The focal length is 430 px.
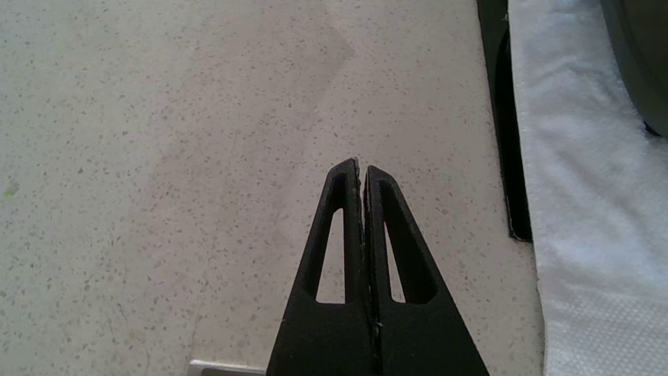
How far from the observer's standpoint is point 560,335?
0.907ft

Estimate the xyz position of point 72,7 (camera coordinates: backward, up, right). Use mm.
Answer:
(-395, 173, -252)

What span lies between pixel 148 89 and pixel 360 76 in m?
0.181

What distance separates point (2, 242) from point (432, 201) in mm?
306

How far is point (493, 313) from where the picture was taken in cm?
28.1

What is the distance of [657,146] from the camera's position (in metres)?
0.335

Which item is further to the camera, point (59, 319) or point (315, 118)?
point (315, 118)

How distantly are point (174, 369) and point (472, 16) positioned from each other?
40.4 cm

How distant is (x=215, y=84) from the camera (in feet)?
1.177

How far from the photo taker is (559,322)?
0.918ft

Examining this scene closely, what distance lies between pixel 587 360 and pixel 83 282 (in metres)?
0.328

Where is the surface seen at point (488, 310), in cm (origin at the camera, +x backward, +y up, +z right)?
(-28.1, -8.1, 10.1)

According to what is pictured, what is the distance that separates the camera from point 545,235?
30.4 centimetres

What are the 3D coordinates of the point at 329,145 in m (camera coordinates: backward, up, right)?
(-0.335, 0.033, -0.004)

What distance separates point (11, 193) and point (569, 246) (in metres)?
0.402

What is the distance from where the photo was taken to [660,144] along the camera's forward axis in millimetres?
336

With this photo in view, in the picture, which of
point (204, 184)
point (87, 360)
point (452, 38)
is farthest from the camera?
point (452, 38)

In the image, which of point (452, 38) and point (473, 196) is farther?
point (452, 38)

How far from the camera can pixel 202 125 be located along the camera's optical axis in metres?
0.336

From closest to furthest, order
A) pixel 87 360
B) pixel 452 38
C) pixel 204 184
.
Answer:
pixel 87 360 < pixel 204 184 < pixel 452 38

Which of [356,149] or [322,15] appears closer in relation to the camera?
[356,149]

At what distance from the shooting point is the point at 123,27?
0.385m

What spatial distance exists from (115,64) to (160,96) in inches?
2.30
